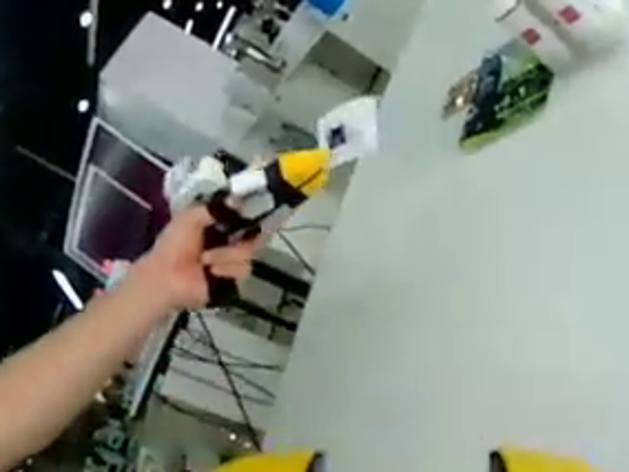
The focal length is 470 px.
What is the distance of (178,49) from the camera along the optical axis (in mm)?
4646

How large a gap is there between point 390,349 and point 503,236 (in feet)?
0.47

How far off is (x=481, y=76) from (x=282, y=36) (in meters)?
3.34

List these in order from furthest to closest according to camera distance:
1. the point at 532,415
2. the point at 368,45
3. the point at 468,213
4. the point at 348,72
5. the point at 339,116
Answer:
the point at 348,72, the point at 368,45, the point at 339,116, the point at 468,213, the point at 532,415

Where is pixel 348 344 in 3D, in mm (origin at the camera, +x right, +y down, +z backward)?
(35, 114, -479)

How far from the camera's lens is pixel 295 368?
0.58 meters

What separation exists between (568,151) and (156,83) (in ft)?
15.84

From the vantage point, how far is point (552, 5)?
288 millimetres

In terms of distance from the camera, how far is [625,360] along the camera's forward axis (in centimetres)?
18.9

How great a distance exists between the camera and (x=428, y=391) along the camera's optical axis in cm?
32.5

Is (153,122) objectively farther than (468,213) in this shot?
Yes

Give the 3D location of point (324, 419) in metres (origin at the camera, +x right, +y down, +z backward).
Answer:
(0.005, 0.187, -0.449)

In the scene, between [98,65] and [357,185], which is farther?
[98,65]

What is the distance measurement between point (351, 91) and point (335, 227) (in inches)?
135.95

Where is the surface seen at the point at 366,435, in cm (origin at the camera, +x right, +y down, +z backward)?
(4.0, 17.1, -37.0)

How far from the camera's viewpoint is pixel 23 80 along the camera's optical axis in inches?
129.90

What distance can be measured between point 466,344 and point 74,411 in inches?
13.69

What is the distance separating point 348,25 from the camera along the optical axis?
2.88m

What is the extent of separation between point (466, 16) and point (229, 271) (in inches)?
20.83

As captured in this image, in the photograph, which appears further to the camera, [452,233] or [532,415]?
[452,233]

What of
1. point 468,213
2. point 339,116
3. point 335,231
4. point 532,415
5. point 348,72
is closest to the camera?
point 532,415

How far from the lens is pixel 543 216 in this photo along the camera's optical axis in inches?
11.74

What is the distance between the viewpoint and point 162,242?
42.5cm
